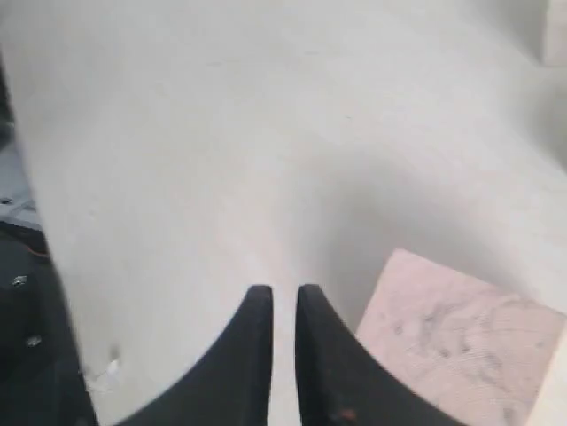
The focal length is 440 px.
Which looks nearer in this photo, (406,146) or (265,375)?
(265,375)

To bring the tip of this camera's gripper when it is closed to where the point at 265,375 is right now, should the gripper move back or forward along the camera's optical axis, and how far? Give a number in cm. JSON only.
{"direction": "back", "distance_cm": 2.8}

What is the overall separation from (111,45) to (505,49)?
50.5cm

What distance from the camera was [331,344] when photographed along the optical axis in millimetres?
85

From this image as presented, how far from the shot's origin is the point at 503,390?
17.5 cm

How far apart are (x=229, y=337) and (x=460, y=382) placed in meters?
0.14

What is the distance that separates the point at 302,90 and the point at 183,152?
142 mm

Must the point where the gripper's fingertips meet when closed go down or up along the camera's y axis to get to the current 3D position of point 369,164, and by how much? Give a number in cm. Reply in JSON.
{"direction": "up", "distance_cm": 5.7}

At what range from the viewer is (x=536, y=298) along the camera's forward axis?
0.823 ft

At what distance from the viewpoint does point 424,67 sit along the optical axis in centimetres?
34.2

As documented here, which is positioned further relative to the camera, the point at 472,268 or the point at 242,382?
the point at 472,268

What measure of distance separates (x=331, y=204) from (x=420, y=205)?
68mm

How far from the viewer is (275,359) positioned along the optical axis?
1.054 ft

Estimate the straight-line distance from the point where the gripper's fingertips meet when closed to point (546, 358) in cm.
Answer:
11.8

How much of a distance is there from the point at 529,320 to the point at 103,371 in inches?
14.43

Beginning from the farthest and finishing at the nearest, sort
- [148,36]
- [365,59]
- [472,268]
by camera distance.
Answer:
1. [148,36]
2. [365,59]
3. [472,268]

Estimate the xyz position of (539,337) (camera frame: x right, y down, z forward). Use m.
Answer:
(0.102, 0.057, 0.175)

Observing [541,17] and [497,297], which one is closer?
[497,297]

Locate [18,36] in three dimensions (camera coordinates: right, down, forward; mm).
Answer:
(-477, -285, 796)

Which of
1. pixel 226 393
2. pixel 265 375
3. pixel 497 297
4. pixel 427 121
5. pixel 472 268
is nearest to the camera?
pixel 226 393

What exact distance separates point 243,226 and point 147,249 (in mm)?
115

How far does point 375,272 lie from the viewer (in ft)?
1.00

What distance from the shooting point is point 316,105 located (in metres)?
0.38

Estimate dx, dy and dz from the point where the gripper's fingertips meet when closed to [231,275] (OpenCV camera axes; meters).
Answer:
(-0.044, 0.034, 0.248)

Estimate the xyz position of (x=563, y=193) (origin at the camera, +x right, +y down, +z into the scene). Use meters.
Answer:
(0.167, -0.001, 0.262)

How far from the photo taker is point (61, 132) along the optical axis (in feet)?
1.97

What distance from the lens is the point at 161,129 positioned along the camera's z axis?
48.7 centimetres
